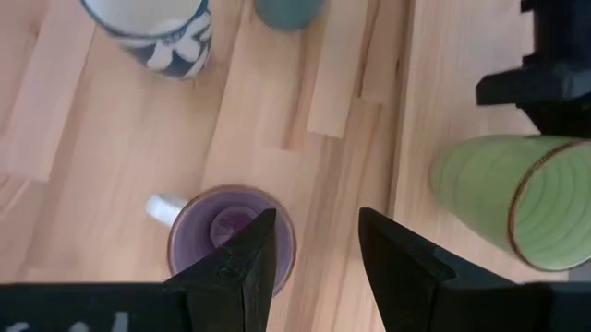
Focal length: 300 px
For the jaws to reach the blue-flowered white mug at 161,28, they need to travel 10.2 cm left, 7.4 cm up and 12.8 cm forward.
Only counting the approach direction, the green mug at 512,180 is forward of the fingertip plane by 8.2 cm.
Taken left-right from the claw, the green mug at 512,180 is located 13.1 cm right.
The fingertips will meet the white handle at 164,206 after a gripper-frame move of 10.3 cm left, 4.5 cm down and 9.4 cm forward.
